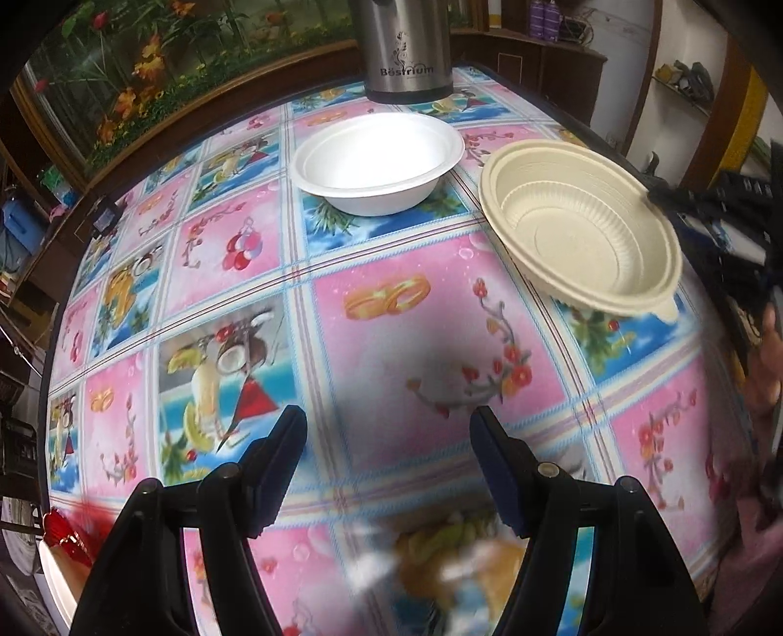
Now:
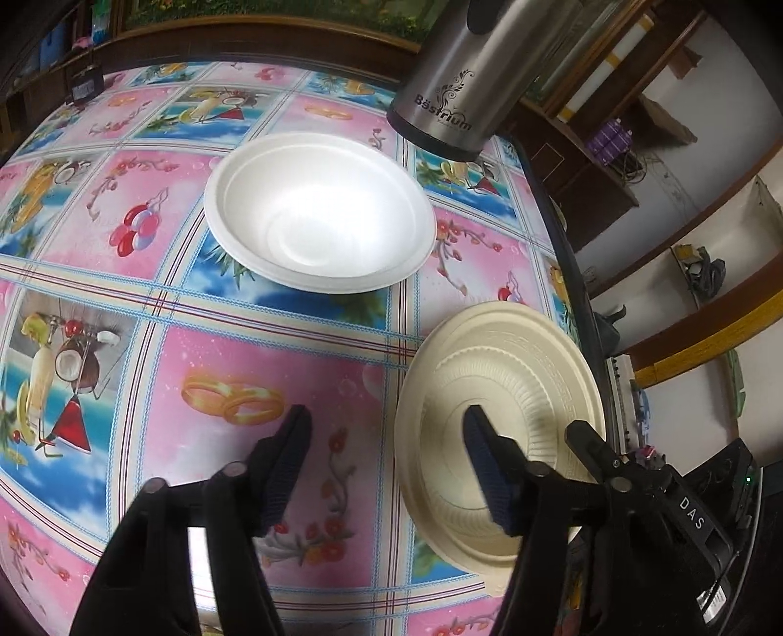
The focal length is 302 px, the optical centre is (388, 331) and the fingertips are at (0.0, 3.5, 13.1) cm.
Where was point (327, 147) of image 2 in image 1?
[350, 128]
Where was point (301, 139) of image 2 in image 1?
[328, 133]
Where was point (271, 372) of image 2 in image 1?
[407, 267]
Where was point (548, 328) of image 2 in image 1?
[557, 146]
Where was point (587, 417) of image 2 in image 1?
[637, 199]
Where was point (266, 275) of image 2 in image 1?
[369, 213]
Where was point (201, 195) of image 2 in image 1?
[281, 204]
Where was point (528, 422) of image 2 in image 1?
[604, 232]
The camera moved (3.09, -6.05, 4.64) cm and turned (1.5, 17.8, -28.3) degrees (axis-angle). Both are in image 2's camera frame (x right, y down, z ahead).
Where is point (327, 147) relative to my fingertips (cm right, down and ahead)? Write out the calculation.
Match in image 1: (350, 128)
Lens distortion: too large to triangulate
Depth ≈ 17.3 cm
Right of the camera ≈ -4.1 cm
Down from the camera ≈ -12.4 cm
Offset = (right, down, depth) - fingertips = (-4.1, -12.4, 17.3) - (0.0, 3.5, 13.1) = (-4.1, -15.9, 4.2) cm
Would the fingertips close on that exact spot? no
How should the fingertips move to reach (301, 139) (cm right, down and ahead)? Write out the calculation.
Match in image 1: (328, 133)
Lens distortion: too large to triangulate
Depth ≈ 16.3 cm
Right of the camera ≈ -5.7 cm
Down from the camera ≈ -12.6 cm
Offset = (right, down, depth) - fingertips = (-5.7, -12.6, 16.3) - (0.0, 3.5, 13.1) = (-5.7, -16.1, 3.2) cm
Would the fingertips close on that exact spot? no
